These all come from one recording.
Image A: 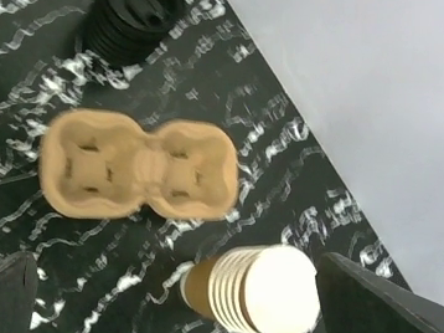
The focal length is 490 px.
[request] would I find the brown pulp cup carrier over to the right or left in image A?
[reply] Left.
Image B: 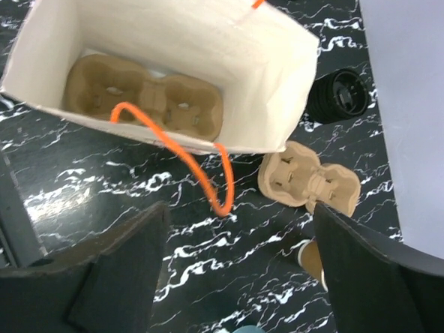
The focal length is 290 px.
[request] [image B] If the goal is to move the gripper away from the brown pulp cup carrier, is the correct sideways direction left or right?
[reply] Left.
